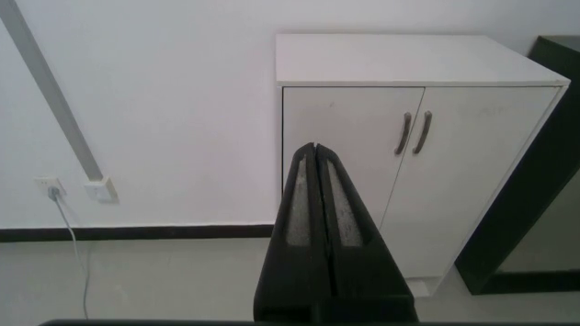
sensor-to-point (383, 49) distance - 67.6 cm
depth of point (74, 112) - 87.5 cm
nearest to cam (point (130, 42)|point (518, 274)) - point (130, 42)
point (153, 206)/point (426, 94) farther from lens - point (153, 206)
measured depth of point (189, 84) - 83.8 cm
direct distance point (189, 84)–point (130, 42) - 17.0 cm
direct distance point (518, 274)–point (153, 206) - 136.2 cm
